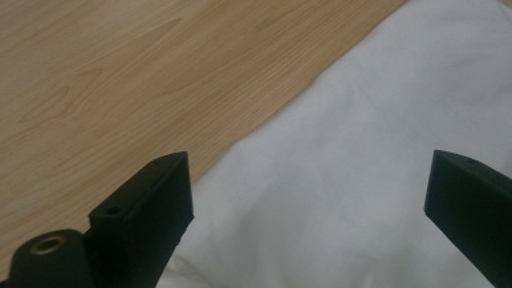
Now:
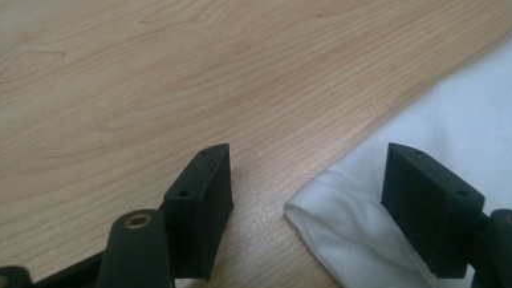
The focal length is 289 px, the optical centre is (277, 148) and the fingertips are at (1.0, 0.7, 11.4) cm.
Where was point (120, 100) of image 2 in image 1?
[2, 193]
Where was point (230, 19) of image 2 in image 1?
[93, 107]
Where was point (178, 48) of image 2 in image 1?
[50, 140]
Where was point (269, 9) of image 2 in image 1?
[125, 94]
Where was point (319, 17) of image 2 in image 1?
[164, 95]
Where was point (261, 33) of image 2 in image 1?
[118, 116]
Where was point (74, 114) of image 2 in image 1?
out of view
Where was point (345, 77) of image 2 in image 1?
[181, 144]
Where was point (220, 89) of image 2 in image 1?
[84, 170]
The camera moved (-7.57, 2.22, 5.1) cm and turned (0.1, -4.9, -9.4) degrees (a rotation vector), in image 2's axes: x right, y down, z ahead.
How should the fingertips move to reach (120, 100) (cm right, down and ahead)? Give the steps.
Match in image 1: (2, 193)
Lens distortion: small
Without the rotation = (2, 193) rotated by (-0.1, 4.9, 9.4) degrees = (42, 150)
Disparity in x = 42 - 120 = -78 px
Pixels from centre = 42 - 277 = -235 px
Depth = (focal length * move right - pixels from centre * move ahead) / disparity = (289 * (-7.57) - (-235) * 5.1) / (-78) = (-2187.73 - (-1198.5)) / (-78) = -989.23 / (-78) = 12.7 cm
Right of the camera = (x - centre x) * depth / focal length = (120 - 277) * 12.7 / 289 = -6.9 cm
Down from the camera = (y - centre y) * depth / focal length = (100 - 148) * 12.7 / 289 = -2.1 cm
From the fingertips = (right, down, depth) - fingertips = (-6.9, -2.1, 12.7) - (1.0, 0.7, 11.4) = (-7.9, -2.8, 1.3) cm
Between the fingers? no
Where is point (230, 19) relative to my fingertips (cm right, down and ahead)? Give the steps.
Match in image 1: (93, 107)
Lens distortion: small
Without the rotation = (93, 107) rotated by (-0.1, 4.9, 9.4) degrees = (134, 83)
Disparity in x = 134 - 230 = -96 px
Pixels from centre = 134 - 277 = -143 px
Depth = (focal length * move right - pixels from centre * move ahead) / disparity = (289 * (-7.57) - (-143) * 5.1) / (-96) = (-2187.73 - (-729.3)) / (-96) = -1458.43 / (-96) = 15.2 cm
Right of the camera = (x - centre x) * depth / focal length = (230 - 277) * 15.2 / 289 = -2.5 cm
Down from the camera = (y - centre y) * depth / focal length = (19 - 148) * 15.2 / 289 = -6.8 cm
From the fingertips = (right, down, depth) - fingertips = (-2.5, -6.8, 15.2) - (1.0, 0.7, 11.4) = (-3.5, -7.5, 3.8) cm
Between the fingers? no
